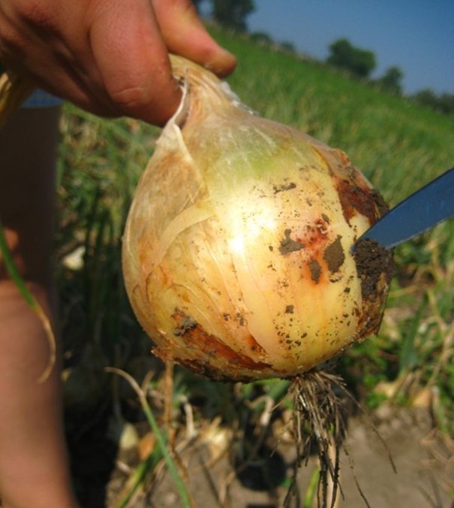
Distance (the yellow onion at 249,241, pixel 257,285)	0.014 m
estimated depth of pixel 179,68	0.323 m
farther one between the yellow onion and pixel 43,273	pixel 43,273
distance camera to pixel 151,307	0.292 m
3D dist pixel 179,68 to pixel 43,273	0.106 m
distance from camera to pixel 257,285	0.273 m
